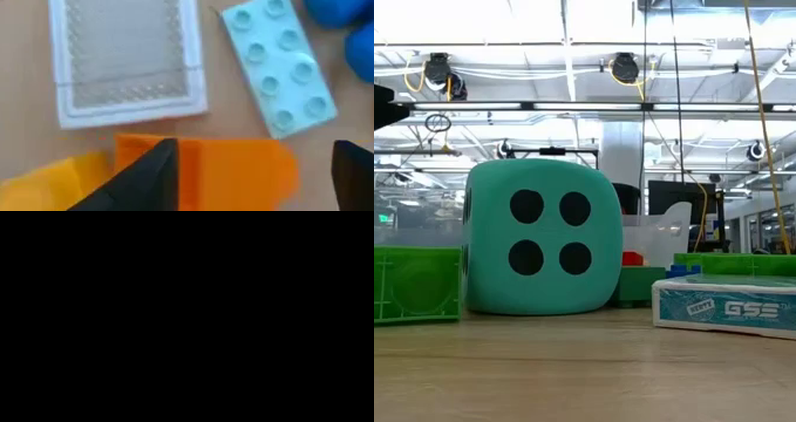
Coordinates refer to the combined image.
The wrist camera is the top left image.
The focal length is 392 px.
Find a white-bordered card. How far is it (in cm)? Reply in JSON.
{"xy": [127, 20], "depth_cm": 16.8}
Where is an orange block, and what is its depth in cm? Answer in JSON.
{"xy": [227, 182], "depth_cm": 13.3}
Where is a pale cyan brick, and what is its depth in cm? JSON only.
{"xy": [278, 64], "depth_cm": 17.2}
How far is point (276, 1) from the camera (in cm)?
17.3
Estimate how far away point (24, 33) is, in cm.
18.7
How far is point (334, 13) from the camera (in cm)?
16.0
